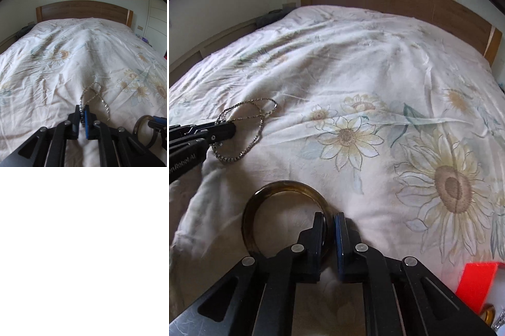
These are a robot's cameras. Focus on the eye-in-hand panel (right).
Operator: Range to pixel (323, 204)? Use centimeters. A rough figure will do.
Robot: Approx. 11 cm.
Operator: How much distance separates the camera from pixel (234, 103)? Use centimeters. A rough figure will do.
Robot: Approx. 16 cm.
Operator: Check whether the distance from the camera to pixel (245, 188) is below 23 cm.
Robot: Yes.
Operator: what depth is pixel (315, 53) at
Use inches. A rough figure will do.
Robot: Approx. 9 in.
